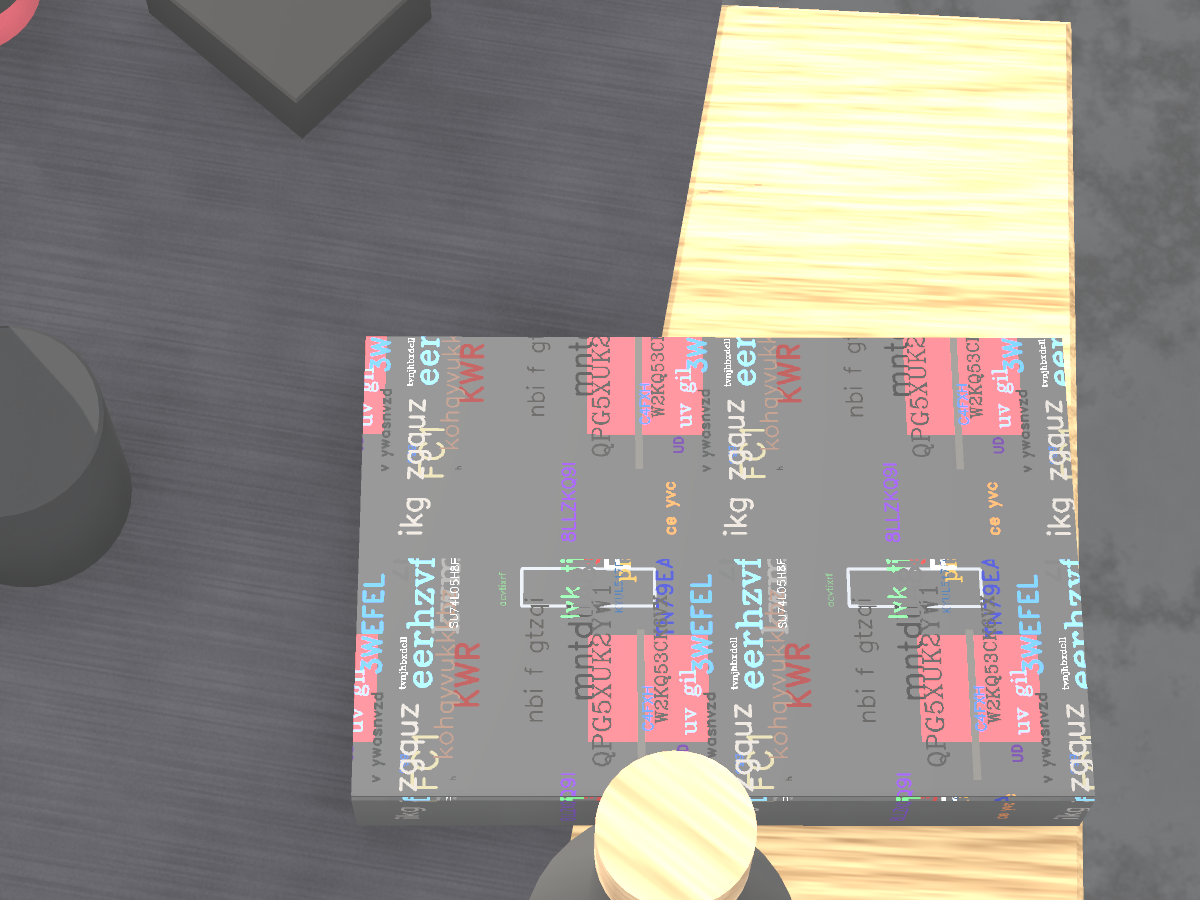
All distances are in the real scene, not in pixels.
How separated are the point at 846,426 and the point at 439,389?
112 millimetres

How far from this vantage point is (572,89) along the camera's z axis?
2.809 ft

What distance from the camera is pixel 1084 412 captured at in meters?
1.614

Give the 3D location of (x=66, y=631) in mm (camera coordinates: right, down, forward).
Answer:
(-146, 50, 789)

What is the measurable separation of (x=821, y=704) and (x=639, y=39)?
22.3 centimetres

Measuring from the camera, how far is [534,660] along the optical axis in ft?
2.494

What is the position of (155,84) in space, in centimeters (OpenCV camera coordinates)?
(-13.2, -10.9, 85.6)

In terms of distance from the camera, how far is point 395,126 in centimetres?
85.1

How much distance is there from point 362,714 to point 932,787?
15.0cm

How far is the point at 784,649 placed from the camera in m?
0.762

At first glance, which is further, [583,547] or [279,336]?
[279,336]

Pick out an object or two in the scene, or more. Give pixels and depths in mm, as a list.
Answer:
- book (719, 578): 770 mm

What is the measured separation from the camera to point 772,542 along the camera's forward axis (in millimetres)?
774

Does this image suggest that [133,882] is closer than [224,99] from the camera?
Yes

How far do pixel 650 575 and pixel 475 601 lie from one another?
0.047 metres

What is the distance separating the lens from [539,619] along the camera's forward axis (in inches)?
30.10

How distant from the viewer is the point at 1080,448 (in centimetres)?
160.5

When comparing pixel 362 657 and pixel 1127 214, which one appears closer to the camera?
pixel 362 657
